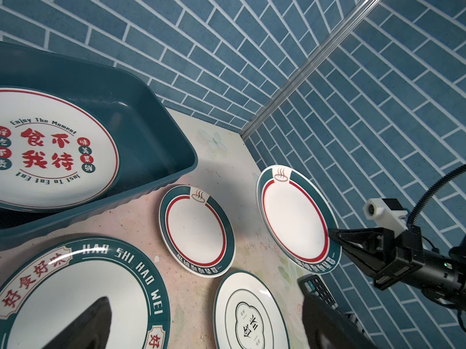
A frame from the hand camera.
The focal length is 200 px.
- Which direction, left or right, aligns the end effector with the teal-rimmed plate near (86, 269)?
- Left.
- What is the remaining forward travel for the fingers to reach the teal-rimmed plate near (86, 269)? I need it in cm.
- Around 11.8 cm.
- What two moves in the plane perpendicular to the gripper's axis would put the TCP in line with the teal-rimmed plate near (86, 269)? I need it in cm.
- 14.7 cm left / 10.4 cm down.
